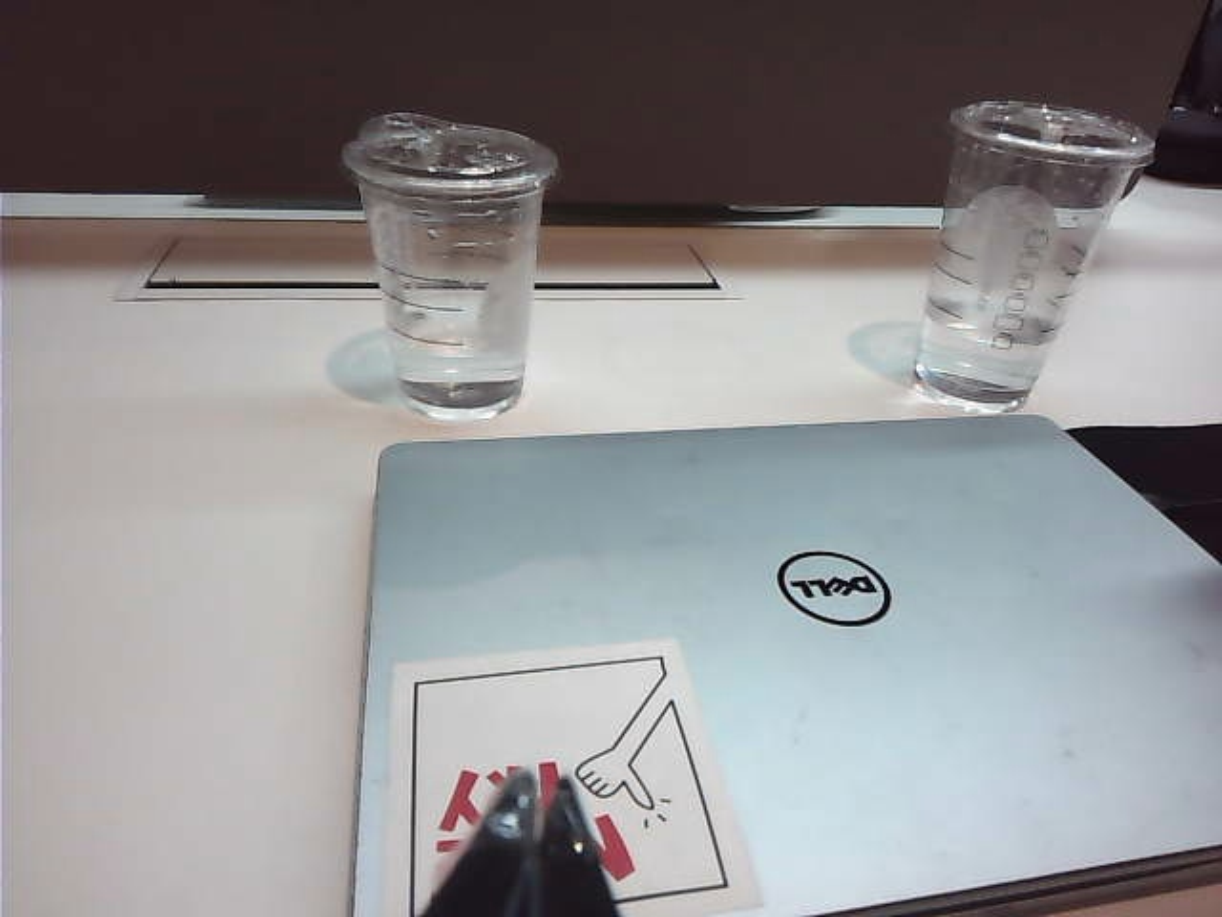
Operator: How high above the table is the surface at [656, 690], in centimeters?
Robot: 1.9cm.
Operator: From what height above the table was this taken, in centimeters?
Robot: 22.1cm.
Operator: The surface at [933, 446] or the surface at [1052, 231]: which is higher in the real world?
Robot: The surface at [1052, 231].
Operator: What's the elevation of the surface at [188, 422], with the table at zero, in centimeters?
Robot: 0.0cm.
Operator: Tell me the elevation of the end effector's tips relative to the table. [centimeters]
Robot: 13.8cm.
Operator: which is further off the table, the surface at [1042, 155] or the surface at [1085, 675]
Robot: The surface at [1042, 155].
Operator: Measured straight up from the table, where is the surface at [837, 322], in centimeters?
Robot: 0.0cm.
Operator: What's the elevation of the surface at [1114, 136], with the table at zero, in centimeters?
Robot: 14.4cm.
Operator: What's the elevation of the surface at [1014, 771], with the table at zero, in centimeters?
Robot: 1.9cm.
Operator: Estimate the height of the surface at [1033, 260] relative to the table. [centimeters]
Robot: 8.7cm.
